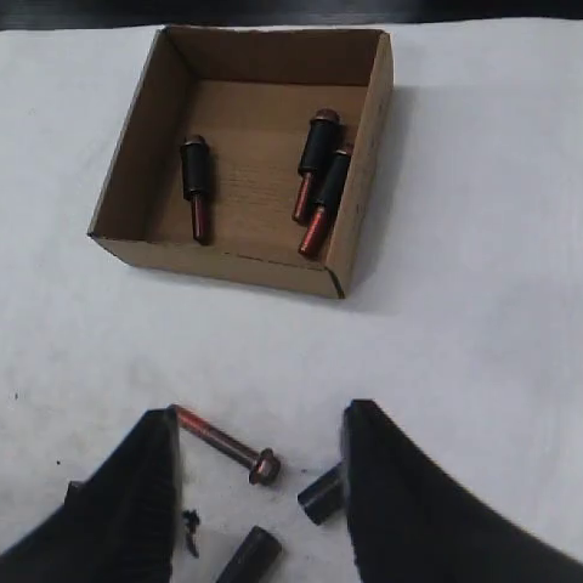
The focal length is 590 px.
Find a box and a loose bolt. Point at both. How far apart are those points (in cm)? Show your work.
Box: at (249, 128), depth ~ 40.3 cm
Loose bolt: at (225, 443), depth ~ 33.2 cm
Difference across the image ~ 19.3 cm
Depth difference = 40.3 - 33.2 = 7.1 cm
Distance = sqrt(difference across the image**2 + depth difference**2) = sqrt(19.3**2 + 7.1**2) = 20.6 cm
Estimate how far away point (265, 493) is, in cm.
32.3
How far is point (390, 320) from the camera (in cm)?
32.9
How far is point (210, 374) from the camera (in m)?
0.35
